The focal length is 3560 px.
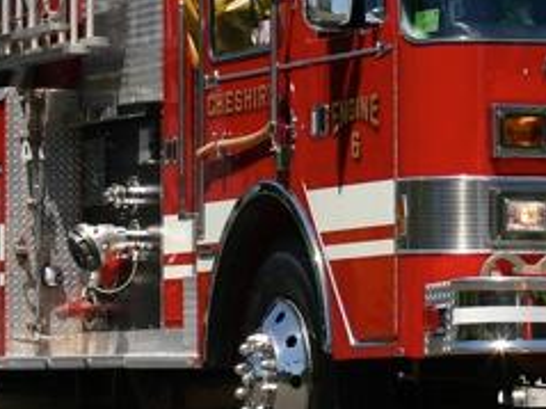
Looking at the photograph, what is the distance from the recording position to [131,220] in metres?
17.0

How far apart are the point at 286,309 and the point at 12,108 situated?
3.32 m

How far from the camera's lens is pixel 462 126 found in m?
13.8

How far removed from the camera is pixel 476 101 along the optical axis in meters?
13.8

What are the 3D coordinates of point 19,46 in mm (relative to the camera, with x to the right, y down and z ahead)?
(-1251, -779, 17660)

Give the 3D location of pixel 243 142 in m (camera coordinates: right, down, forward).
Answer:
(-0.13, -0.26, 15.32)

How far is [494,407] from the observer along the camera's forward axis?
1488cm

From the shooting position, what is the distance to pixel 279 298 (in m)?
14.9

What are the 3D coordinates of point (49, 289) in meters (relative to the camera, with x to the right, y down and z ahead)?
(-1.09, 0.41, 17.54)

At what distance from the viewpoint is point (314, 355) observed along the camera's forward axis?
573 inches

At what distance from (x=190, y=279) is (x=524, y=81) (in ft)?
8.40

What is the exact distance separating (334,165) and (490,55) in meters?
1.00

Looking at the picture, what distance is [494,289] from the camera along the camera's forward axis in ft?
44.1

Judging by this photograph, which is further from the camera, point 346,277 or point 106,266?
point 106,266

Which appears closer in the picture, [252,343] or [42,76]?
[252,343]

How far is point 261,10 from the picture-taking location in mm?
15271

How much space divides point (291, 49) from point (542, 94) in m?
1.45

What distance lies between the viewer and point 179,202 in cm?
1610

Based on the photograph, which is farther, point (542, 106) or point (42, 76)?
point (42, 76)

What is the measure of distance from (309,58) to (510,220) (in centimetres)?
143

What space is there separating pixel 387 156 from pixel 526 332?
1091mm
